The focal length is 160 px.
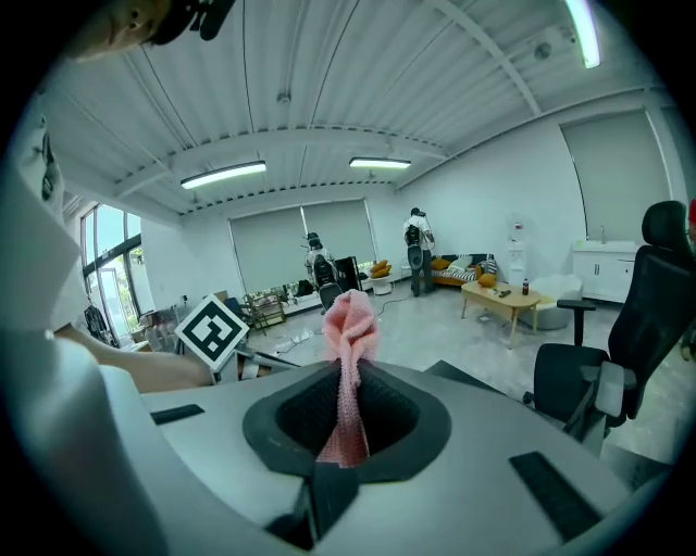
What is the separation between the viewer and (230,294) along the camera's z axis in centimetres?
316.3

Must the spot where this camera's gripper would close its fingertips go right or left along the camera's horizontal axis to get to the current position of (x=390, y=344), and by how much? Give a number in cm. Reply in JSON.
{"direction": "right", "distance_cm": 47.5}

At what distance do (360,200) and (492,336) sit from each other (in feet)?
13.49

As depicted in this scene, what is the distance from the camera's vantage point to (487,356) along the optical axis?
117.4cm

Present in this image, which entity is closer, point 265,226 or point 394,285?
point 265,226

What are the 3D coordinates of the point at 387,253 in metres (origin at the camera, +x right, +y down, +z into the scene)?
(1.008, -0.726, 4.487)

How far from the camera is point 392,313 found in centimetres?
271.7

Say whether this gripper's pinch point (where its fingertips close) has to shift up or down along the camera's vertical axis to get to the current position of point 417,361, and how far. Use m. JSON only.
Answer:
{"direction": "down", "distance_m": 0.753}

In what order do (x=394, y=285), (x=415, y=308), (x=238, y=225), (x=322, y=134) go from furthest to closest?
1. (x=394, y=285)
2. (x=238, y=225)
3. (x=415, y=308)
4. (x=322, y=134)

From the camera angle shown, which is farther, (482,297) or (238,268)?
(238,268)

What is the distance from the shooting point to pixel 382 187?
166.83 inches

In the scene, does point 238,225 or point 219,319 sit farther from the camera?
point 238,225

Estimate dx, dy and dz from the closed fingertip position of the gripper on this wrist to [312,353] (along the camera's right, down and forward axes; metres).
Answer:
(-0.505, 0.922, 1.914)

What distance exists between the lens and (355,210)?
13.620ft

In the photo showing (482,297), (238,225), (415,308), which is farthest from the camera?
(238,225)

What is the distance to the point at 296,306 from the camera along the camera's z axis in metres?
3.80

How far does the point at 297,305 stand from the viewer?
3810 mm

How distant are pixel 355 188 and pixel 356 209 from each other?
548 mm

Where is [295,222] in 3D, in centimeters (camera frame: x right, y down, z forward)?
(-132.9, -135.9, 364.1)

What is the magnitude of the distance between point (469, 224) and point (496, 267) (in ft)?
3.35

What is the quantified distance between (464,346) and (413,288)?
6.105ft

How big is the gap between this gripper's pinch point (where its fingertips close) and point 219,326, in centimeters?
15.7

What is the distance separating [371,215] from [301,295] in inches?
109.16

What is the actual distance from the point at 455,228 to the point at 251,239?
450.6cm

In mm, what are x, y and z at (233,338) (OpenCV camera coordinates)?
(-139, 69, 162)

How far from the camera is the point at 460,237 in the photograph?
10.108ft

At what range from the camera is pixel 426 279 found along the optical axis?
321.9 centimetres
